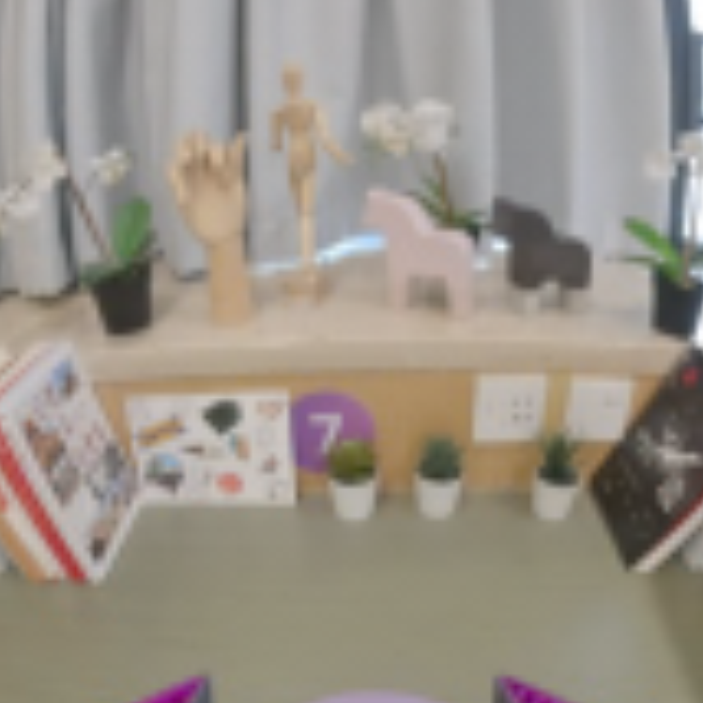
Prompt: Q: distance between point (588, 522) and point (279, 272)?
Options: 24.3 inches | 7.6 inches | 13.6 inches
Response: 24.3 inches

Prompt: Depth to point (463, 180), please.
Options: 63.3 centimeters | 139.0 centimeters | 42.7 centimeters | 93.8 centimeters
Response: 93.8 centimeters

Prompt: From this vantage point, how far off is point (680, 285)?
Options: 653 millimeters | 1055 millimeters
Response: 653 millimeters

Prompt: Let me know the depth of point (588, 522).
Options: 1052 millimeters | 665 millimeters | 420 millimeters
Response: 665 millimeters

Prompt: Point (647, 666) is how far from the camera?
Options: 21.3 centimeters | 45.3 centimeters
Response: 45.3 centimeters

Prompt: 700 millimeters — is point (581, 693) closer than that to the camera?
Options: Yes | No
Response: Yes

